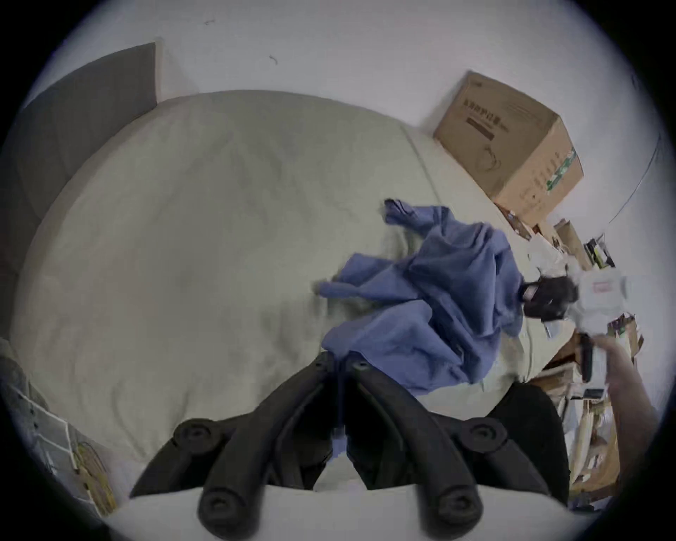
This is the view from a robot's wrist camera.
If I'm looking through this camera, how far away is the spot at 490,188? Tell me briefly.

I'd say 63.1 cm.

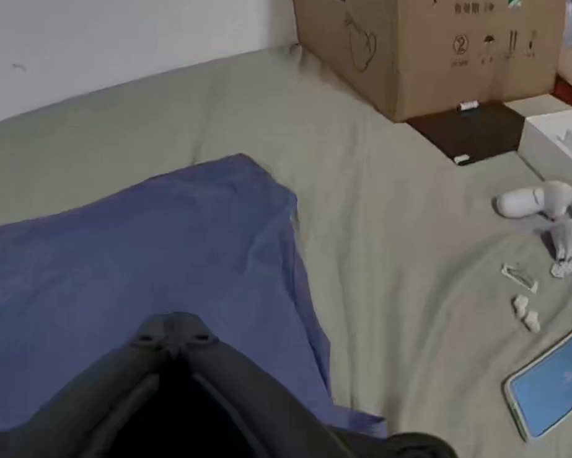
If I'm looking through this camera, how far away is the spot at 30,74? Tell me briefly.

I'd say 85.5 cm.

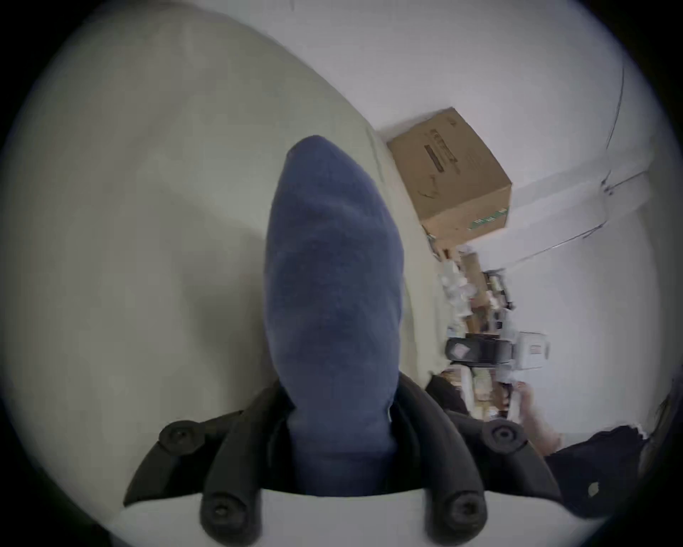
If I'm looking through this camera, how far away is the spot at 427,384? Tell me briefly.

I'd say 41.0 cm.

